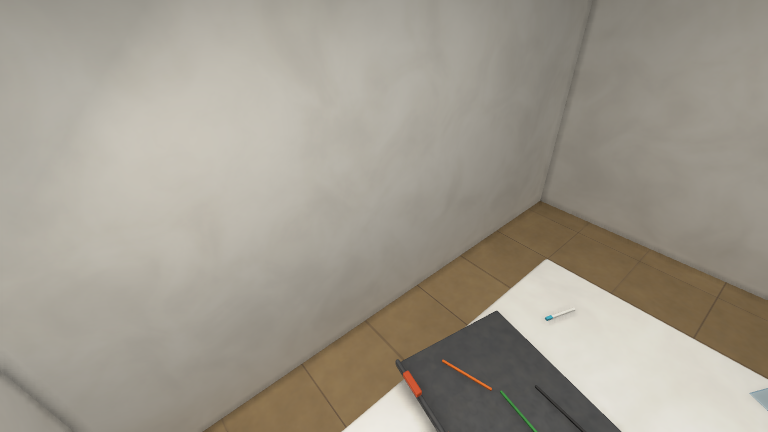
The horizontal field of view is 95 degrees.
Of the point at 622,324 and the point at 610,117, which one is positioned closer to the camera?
the point at 622,324

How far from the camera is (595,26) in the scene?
7.727 ft

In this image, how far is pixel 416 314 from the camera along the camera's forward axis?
2245mm

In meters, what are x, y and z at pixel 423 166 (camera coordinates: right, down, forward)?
(0.216, -0.270, 1.933)

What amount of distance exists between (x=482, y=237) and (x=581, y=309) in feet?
4.835

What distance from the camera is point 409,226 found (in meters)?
2.092

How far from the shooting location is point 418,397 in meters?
1.049

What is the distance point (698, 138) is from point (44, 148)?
3088 millimetres

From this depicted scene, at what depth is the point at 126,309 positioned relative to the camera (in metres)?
1.228

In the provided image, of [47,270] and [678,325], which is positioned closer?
[47,270]

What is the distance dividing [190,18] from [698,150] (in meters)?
2.771

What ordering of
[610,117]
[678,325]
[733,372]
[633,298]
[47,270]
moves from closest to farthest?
1. [47,270]
2. [733,372]
3. [678,325]
4. [633,298]
5. [610,117]

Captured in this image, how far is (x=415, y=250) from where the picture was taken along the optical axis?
7.372 feet

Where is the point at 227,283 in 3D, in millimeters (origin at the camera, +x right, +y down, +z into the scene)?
(-640, 276, 1448)

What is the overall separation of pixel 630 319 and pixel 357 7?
4.935 ft

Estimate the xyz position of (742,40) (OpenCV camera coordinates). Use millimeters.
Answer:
(1893, -927, 1870)

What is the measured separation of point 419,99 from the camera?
1694 millimetres

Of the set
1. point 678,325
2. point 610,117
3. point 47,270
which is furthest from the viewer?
point 610,117

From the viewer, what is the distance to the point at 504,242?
2774 millimetres

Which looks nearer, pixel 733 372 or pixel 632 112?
pixel 733 372

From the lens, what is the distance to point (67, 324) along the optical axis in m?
1.128

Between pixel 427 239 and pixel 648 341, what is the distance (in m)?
1.272

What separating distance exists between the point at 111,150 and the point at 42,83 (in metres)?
0.206
